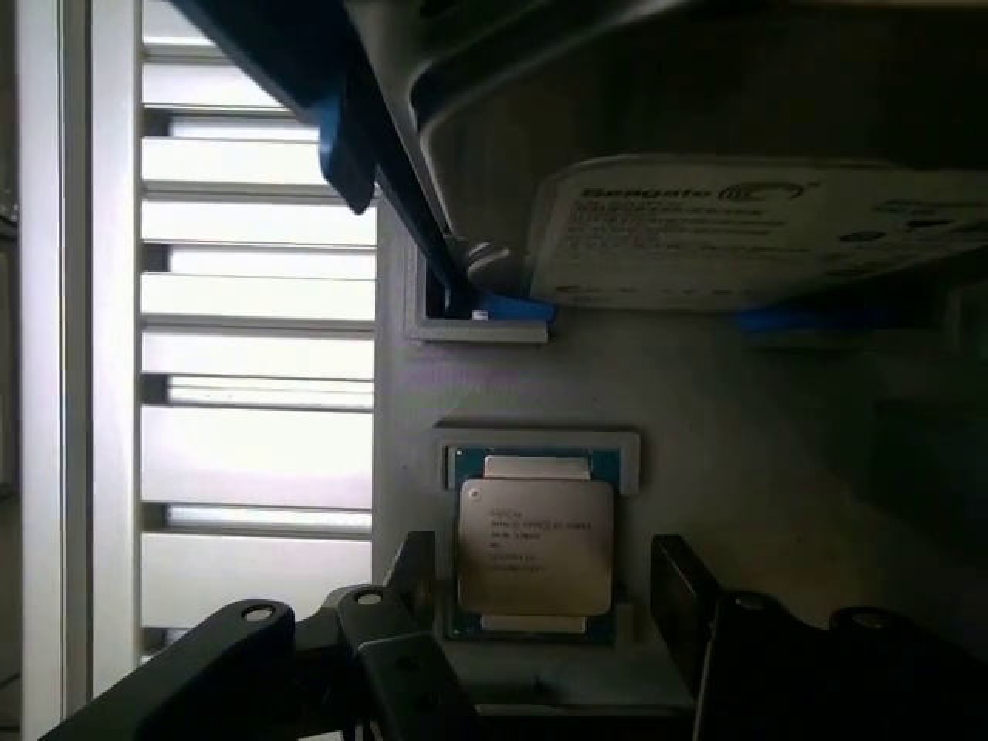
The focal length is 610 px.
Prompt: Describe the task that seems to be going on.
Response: A gripper seems to be picking up or placing a processor chip in a grey holder.

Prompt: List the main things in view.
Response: Processor chip, hard drive, grey holders, black gripper fingers, slatted white panel

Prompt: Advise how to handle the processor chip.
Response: Grip gently by its edges

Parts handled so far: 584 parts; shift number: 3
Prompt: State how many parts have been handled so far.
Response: 584 parts

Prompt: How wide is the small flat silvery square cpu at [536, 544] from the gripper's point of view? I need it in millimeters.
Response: around 42mm

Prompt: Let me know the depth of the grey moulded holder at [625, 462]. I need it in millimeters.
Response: around 166mm

